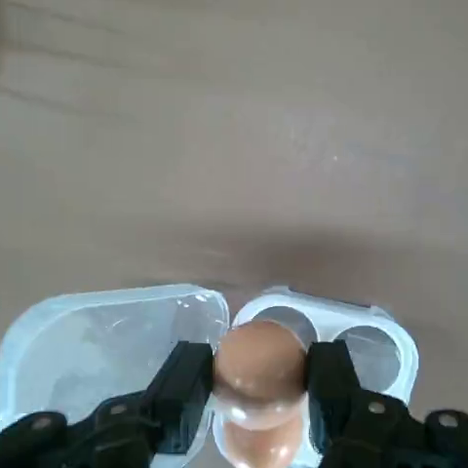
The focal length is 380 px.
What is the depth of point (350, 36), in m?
0.222
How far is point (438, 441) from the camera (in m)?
0.086
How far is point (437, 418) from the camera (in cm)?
9.2
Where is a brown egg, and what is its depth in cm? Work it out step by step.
Pixel: (259, 356)
Opposite edges: (257, 429), (261, 321)
Size in pixels = sqrt((261 - 257)^2 + (429 - 321)^2) = 108 px
Actual size: about 3.7 cm
Depth = focal length * actual size / size in pixels = 380 * 3.7 / 108 = 13.0 cm
